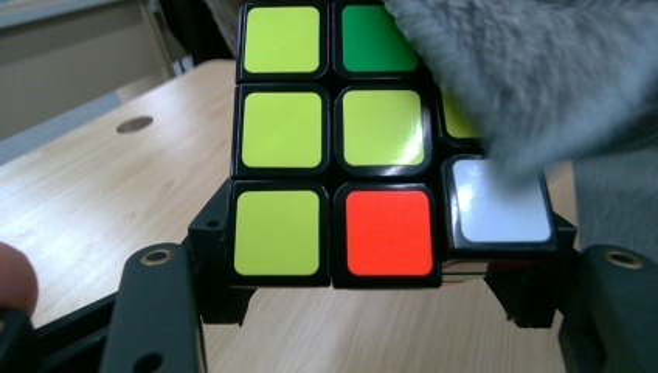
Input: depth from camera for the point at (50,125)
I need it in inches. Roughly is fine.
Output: 53 in.
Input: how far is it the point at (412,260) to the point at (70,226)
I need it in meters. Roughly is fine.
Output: 0.34 m.
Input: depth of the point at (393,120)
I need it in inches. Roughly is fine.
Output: 3 in.
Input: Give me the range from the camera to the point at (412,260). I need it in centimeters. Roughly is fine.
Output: 7 cm.
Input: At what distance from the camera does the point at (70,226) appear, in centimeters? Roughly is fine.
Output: 30 cm.
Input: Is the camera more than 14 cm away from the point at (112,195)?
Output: Yes.
